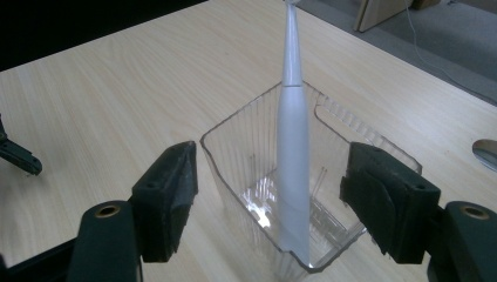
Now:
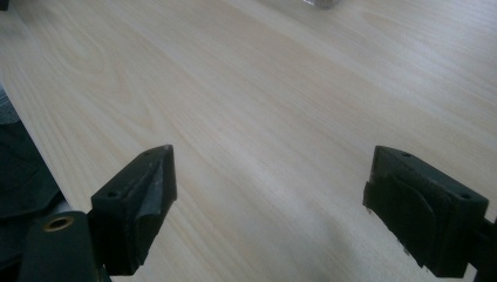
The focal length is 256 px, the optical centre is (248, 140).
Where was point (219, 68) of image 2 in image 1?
out of view
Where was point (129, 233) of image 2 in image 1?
on the gripper
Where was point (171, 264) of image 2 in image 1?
out of view
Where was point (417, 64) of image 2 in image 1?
out of view
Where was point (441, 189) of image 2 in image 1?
on the gripper
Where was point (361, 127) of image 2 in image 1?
out of view
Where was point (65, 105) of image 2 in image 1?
out of view
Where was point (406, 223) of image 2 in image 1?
on the gripper
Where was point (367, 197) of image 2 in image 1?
on the gripper
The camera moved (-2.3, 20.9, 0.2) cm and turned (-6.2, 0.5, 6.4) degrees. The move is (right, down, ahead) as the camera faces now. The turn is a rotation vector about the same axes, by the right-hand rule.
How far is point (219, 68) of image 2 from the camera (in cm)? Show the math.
In image 1: out of view, so can't triangulate
Estimated depth ≈ 19.4 cm
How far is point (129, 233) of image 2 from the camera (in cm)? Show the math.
In image 1: it moves with the camera, so can't triangulate
Estimated depth ≈ 6.5 cm
